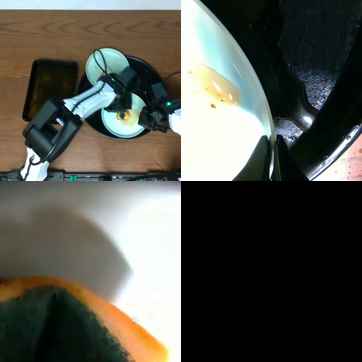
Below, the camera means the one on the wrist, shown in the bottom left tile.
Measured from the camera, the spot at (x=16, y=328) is 7.0 centimetres away.
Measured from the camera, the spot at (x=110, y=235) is 9.7 centimetres away.
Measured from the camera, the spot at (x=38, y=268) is 9.1 centimetres away.
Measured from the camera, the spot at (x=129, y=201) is 9.5 centimetres away.
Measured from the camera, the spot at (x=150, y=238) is 10.3 centimetres away.
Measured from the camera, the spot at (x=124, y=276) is 10.5 centimetres away.
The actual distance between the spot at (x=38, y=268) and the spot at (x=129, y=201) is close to 2.9 centimetres.
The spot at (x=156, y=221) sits 10.1 centimetres from the camera.
